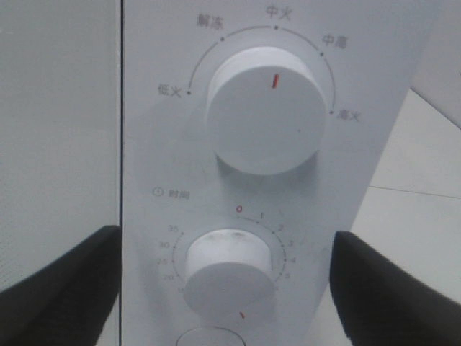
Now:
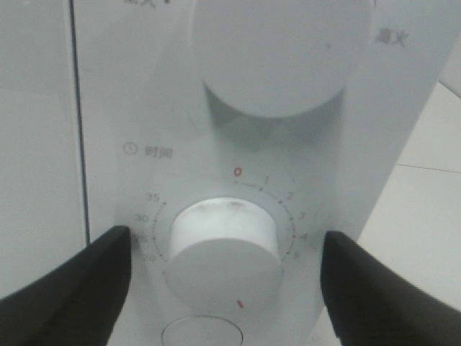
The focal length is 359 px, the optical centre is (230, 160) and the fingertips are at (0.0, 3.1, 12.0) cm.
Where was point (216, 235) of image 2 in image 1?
[222, 259]
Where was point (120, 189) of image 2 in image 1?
[148, 222]
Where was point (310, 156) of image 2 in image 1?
[295, 197]
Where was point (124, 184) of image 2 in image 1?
[152, 219]
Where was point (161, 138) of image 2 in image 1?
[181, 184]
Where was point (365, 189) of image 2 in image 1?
[340, 222]
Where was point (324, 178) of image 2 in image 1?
[307, 214]
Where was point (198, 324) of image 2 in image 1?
[207, 334]
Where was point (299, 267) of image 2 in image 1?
[290, 285]
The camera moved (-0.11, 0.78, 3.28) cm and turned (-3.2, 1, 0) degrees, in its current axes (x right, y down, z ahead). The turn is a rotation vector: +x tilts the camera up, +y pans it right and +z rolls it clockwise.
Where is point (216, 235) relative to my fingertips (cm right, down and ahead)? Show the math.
In image 1: (222, 259)
Lens distortion: small
Corrected for the turn = (222, 259) rotated by (3.2, -1, 0) degrees = (216, 238)
Disparity in y = 238 - 235 = 3 px, too small to triangulate
Estimated depth ~ 10.2 cm
Right of the camera = (x - centre x) * depth / focal length = (216 - 230) * 10.2 / 359 = -0.4 cm
Down from the camera = (y - centre y) * depth / focal length = (235 - 160) * 10.2 / 359 = 2.1 cm
From the fingertips = (right, down, depth) - fingertips = (-0.4, 2.1, 10.2) - (0.0, 3.1, 12.0) = (-0.4, -1.0, -1.8) cm
Would closing now pinch that exact spot? maybe
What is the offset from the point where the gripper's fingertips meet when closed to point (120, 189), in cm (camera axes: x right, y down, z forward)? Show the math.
In image 1: (148, 222)
Lens distortion: small
Corrected for the turn = (148, 222) rotated by (3.2, -1, 0) degrees = (142, 202)
Disparity in x = 142 - 120 = 22 px
Pixels from centre = 142 - 230 = -88 px
Depth = (focal length * move right - pixels from centre * move ahead) / disparity = (359 * (-0.11) - (-88) * 3.28) / 22 = (-39.49 - (-288.64)) / 22 = 249.15 / 22 = 11.3 cm
Right of the camera = (x - centre x) * depth / focal length = (120 - 230) * 11.3 / 359 = -3.5 cm
Down from the camera = (y - centre y) * depth / focal length = (189 - 160) * 11.3 / 359 = 0.9 cm
From the fingertips = (right, down, depth) - fingertips = (-3.5, 0.9, 11.3) - (0.0, 3.1, 12.0) = (-3.5, -2.2, -0.7) cm
Would closing now pinch that exact spot? no
